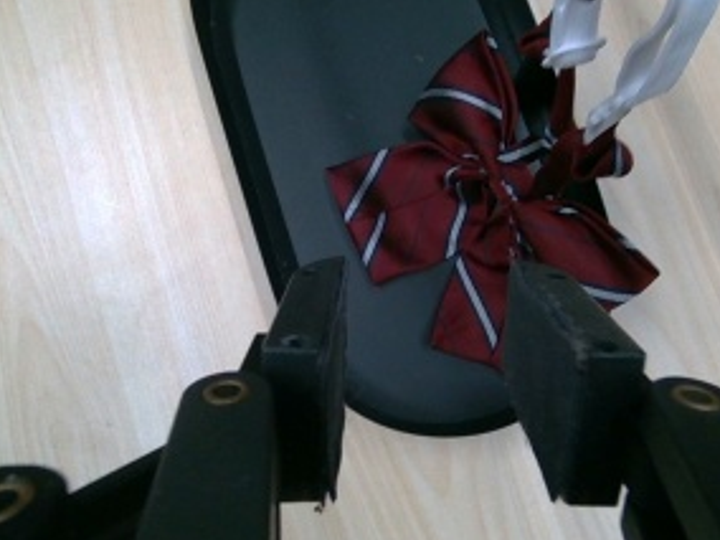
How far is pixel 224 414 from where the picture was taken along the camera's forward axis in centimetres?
6.6

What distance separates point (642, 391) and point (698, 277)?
0.249 meters

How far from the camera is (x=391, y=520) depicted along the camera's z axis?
0.872ft

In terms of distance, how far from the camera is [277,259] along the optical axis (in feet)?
0.901

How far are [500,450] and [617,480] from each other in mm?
207

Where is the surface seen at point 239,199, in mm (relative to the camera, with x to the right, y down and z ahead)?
(-61, -36, 281)

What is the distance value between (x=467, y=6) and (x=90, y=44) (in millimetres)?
200

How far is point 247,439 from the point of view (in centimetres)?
6.1

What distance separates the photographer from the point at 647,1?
290 mm

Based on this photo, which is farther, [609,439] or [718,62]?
[718,62]

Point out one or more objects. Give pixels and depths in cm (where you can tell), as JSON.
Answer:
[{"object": "bow", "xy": [488, 219], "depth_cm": 25.4}, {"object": "white strap", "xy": [650, 44]}]

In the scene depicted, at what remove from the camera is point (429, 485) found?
0.877ft

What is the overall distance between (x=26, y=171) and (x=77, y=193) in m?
0.029

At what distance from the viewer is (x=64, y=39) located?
29.0 centimetres

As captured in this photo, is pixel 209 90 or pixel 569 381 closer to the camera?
pixel 569 381

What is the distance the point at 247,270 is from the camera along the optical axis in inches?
10.94

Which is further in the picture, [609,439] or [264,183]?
[264,183]

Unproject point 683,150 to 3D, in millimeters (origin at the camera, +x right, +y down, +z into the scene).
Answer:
(169, -63, 283)
